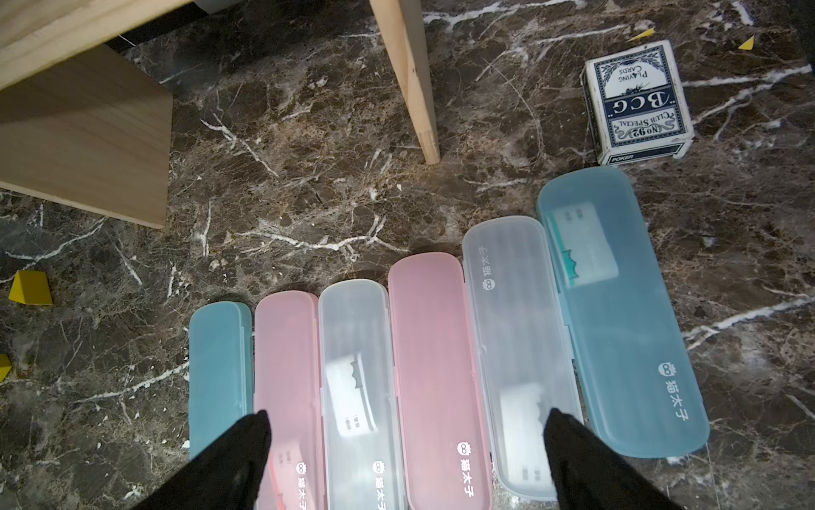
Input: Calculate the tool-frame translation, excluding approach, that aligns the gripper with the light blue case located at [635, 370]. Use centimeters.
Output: right by 17.9 centimetres and down by 8.1 centimetres
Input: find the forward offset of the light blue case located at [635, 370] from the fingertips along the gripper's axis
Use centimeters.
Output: 10.2 centimetres
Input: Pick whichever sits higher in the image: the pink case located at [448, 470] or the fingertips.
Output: the fingertips
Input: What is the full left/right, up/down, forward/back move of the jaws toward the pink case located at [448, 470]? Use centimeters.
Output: right by 3.7 centimetres, down by 16.9 centimetres and forward by 8.3 centimetres
